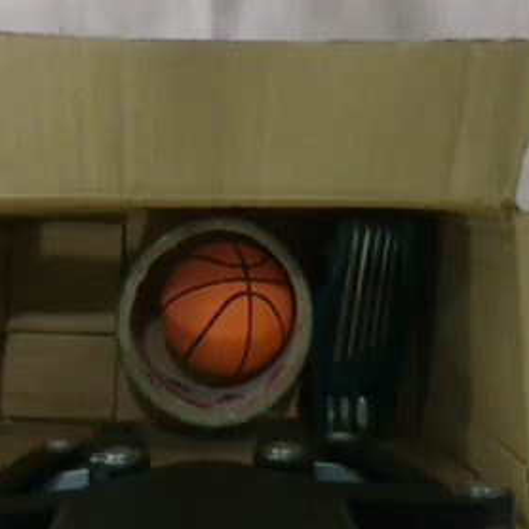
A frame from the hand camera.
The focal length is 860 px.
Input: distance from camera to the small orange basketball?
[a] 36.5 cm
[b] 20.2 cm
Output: a
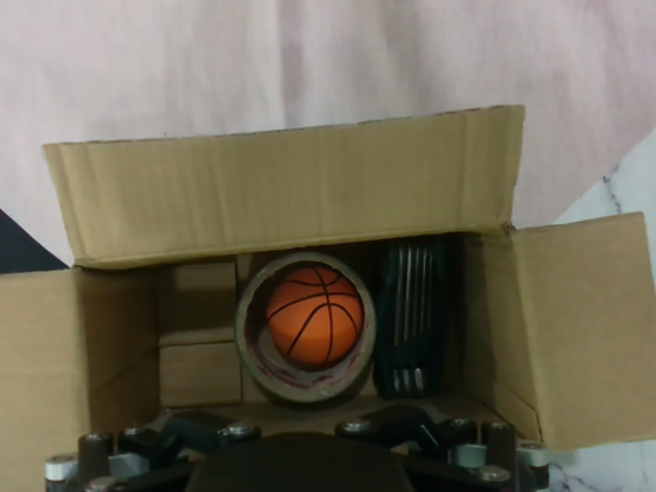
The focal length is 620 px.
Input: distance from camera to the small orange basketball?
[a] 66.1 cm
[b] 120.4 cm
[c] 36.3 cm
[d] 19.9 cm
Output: c
